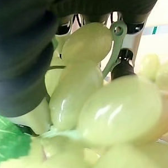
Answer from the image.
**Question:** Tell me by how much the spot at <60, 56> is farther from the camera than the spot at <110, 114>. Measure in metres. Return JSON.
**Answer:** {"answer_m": 0.052}

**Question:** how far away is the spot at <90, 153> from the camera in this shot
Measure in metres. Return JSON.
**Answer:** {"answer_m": 0.090}

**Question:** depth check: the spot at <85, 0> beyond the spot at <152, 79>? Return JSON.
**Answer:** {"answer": false}

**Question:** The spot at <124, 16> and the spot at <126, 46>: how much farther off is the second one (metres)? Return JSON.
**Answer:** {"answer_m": 0.027}

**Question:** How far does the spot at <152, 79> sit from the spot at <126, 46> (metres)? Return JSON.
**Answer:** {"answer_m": 0.058}

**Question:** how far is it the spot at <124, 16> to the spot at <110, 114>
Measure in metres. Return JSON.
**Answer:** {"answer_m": 0.061}

